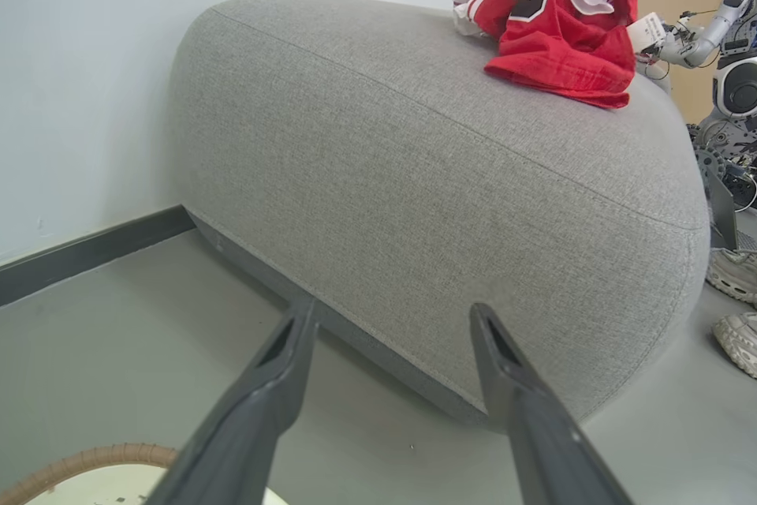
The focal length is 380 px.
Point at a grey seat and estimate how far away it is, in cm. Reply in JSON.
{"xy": [413, 188], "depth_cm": 29.7}
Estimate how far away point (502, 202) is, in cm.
27.7
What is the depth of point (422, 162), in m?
0.29
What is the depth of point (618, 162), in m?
0.28
